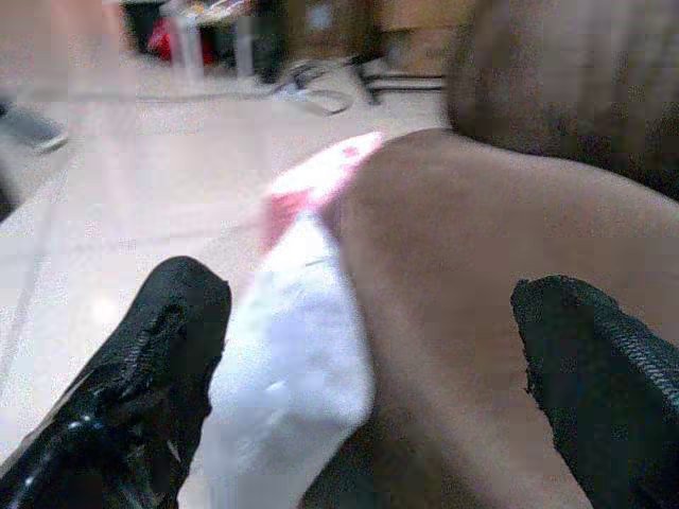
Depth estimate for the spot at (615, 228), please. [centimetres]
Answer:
Approx. 49.6 centimetres
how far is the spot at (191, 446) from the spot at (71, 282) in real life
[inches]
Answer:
Approx. 39.2 inches
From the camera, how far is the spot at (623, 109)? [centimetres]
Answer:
Approx. 61.6 centimetres
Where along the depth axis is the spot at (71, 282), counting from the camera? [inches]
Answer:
Approx. 35.7 inches
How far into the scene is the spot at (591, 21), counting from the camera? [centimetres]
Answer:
Approx. 58.5 centimetres
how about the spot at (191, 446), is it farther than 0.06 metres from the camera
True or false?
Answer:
True
